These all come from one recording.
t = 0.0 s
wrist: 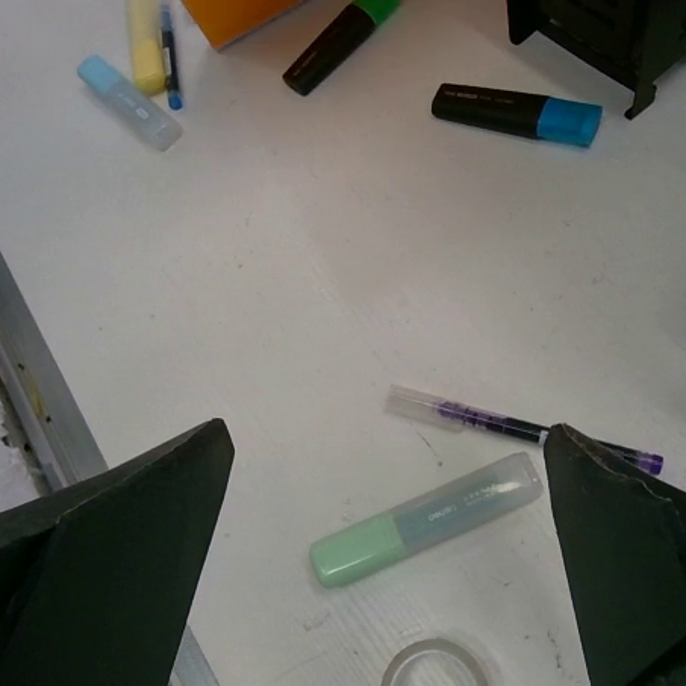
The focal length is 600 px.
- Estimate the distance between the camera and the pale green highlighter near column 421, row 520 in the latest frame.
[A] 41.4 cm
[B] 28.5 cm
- [B] 28.5 cm
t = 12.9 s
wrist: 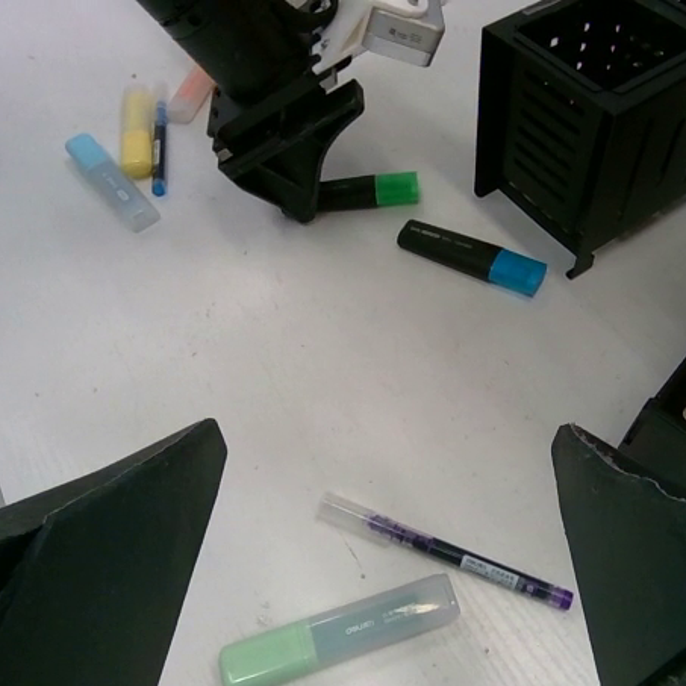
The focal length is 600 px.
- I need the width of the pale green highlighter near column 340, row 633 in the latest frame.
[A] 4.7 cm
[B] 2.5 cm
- [B] 2.5 cm
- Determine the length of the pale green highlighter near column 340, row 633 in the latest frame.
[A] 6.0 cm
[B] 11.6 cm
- [B] 11.6 cm
